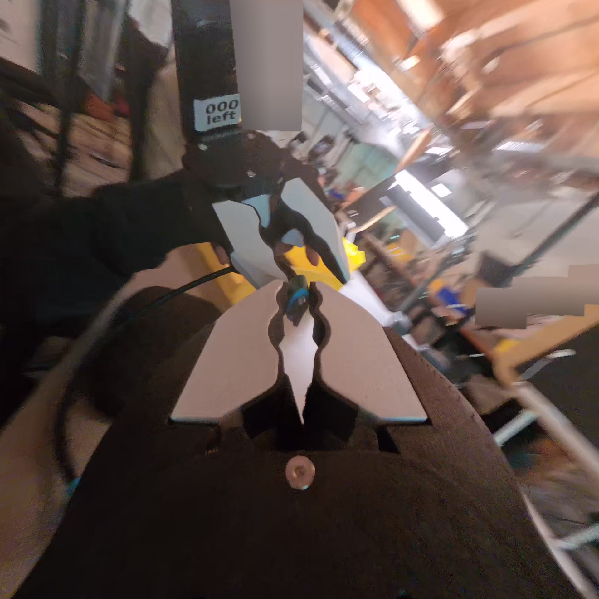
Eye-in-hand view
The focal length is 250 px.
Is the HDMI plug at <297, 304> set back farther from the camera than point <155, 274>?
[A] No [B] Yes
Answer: A
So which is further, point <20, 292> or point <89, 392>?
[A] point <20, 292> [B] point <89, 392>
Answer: A
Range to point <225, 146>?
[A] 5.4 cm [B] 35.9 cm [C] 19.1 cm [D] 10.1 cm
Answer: C
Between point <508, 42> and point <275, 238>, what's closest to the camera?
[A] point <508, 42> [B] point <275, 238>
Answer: B
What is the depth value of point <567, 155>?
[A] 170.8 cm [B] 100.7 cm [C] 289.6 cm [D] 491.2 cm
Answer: C
